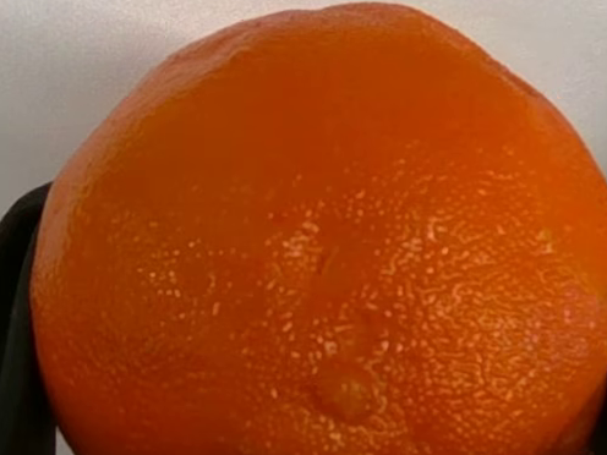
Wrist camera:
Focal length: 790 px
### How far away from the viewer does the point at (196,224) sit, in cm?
about 7.6 cm

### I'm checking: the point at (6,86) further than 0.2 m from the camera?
no

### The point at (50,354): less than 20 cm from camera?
yes

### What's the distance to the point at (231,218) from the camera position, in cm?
about 7.5 cm

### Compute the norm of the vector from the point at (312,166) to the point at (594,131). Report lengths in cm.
about 10.2 cm

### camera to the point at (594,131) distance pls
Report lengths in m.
about 0.160 m

